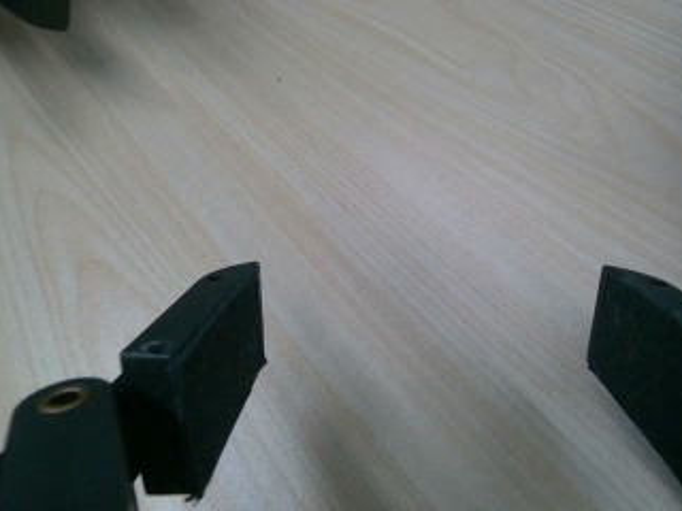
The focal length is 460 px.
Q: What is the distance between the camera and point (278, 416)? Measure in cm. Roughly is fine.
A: 12 centimeters
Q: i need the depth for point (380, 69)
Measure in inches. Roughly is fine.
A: 8 inches
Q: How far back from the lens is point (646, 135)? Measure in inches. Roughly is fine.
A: 6 inches
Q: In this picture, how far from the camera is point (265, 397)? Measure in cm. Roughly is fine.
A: 12 centimeters
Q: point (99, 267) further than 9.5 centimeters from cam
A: yes
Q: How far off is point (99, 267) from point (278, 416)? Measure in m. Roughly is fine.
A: 0.08 meters
